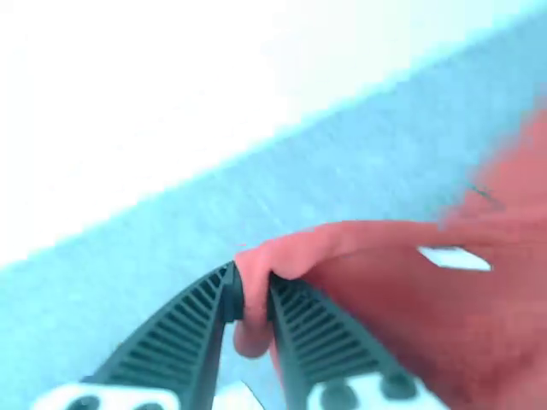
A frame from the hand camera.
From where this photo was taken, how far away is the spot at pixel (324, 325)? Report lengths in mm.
approx. 98 mm

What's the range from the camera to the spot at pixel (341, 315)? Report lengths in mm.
approx. 99 mm

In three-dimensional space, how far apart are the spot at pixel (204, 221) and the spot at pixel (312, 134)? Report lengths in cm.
approx. 17.0 cm

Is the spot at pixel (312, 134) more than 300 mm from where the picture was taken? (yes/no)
yes

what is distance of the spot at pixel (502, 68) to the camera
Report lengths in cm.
approx. 44.6 cm

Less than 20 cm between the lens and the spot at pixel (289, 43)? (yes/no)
no

